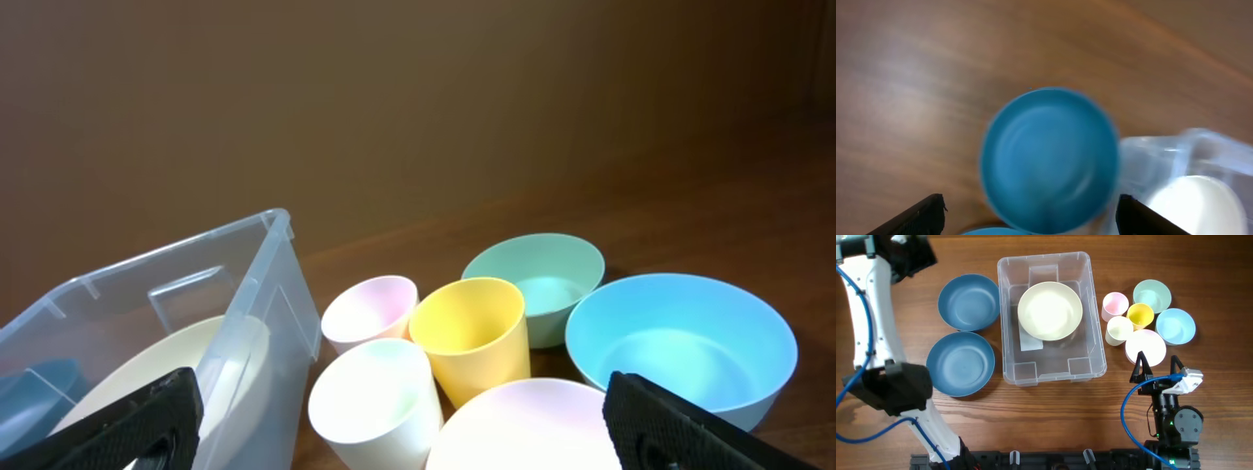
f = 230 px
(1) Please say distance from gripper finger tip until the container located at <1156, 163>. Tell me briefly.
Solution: Estimated at 37.0 cm.
